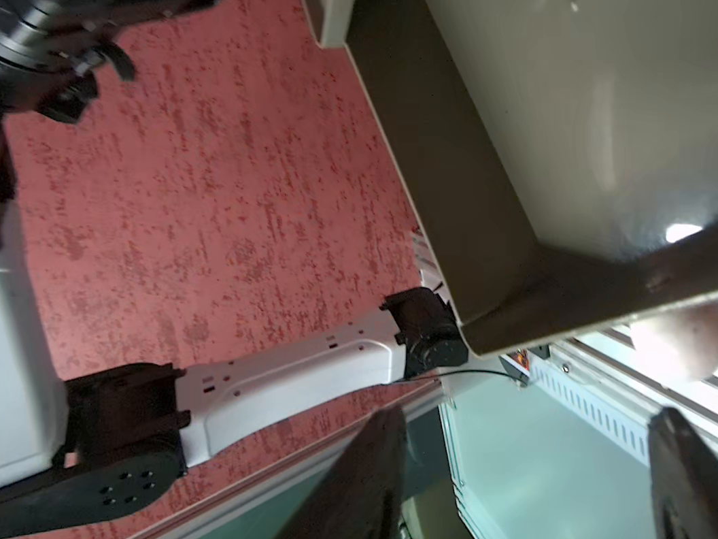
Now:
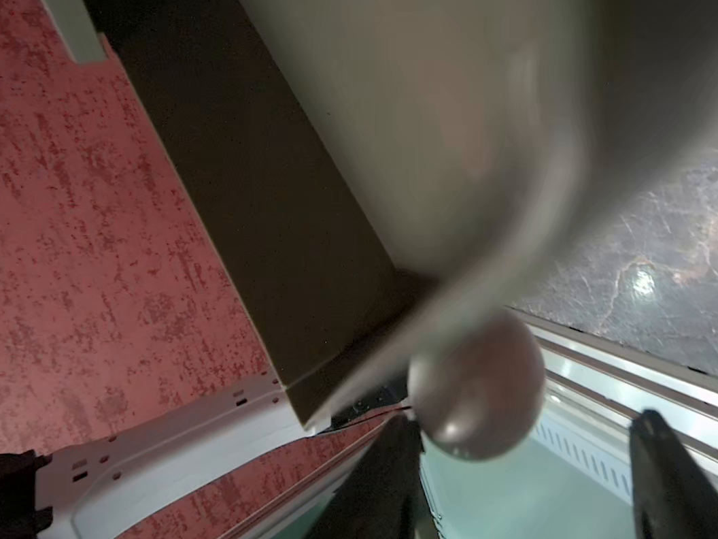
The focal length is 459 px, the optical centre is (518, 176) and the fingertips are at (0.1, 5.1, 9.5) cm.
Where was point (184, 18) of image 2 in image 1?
[396, 24]
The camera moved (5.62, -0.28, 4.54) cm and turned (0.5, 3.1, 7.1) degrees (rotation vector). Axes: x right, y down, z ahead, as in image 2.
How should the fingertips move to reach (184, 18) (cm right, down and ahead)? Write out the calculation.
In image 1: (396, 24)
Lens distortion: small
Without the rotation = (396, 24) rotated by (-0.5, -3.1, -7.1) degrees = (351, 44)
Disparity in x = 351 - 184 = 167 px
Pixels from centre = 351 - 518 = -167 px
Depth = (focal length × move right - pixels from centre × move ahead) / disparity = (459 × 5.62 - (-167) × 4.54) / 167 = (2579.58 - (-758.18)) / 167 = 3337.76 / 167 = 20.0 cm
Right of the camera ≈ -14.6 cm
Down from the camera ≈ -6.4 cm
Offset = (right, down, depth) - fingertips = (-14.6, -6.4, 20.0) - (0.1, 5.1, 9.5) = (-14.7, -11.5, 10.5) cm
Between the fingers? no
